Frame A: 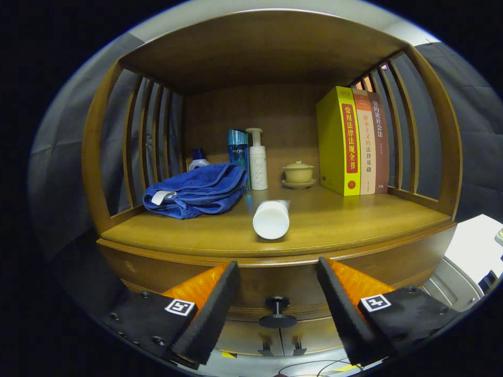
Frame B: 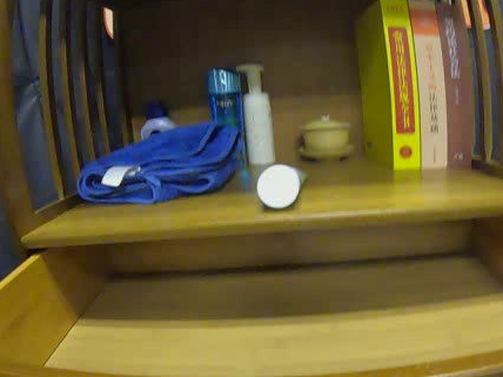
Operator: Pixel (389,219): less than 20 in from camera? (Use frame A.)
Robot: yes
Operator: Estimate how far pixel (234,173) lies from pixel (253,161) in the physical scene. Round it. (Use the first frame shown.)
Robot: 5 in
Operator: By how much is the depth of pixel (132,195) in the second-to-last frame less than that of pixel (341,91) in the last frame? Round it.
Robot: 14 in
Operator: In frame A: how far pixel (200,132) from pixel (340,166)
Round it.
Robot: 18 in
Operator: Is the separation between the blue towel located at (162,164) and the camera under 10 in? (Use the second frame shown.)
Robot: no
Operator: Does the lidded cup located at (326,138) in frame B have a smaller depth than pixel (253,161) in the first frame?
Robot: no
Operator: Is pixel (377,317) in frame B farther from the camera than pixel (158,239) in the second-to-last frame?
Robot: yes
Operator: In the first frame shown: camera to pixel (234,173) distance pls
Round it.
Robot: 15 in
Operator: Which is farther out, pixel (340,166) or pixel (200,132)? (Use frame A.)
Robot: pixel (200,132)
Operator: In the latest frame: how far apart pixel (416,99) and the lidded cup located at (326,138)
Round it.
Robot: 7 in
